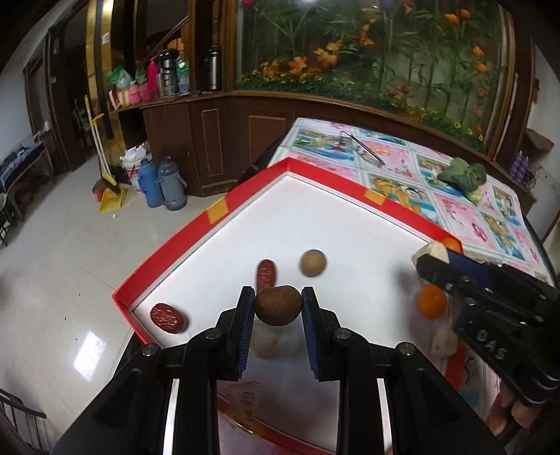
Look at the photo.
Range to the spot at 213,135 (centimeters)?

119 cm.

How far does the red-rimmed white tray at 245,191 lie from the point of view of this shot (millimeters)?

217 mm.

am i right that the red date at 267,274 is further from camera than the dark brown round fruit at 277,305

Yes.

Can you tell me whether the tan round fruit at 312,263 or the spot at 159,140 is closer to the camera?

The tan round fruit at 312,263.

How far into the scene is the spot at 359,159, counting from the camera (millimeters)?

370 mm.

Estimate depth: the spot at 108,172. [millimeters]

1325 mm.

